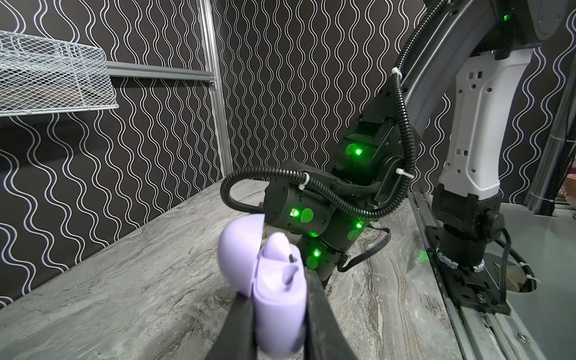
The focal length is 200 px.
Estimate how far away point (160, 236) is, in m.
0.523
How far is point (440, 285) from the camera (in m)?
0.349
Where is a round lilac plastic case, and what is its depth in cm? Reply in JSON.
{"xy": [265, 273], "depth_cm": 7.0}
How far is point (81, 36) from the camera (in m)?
0.466
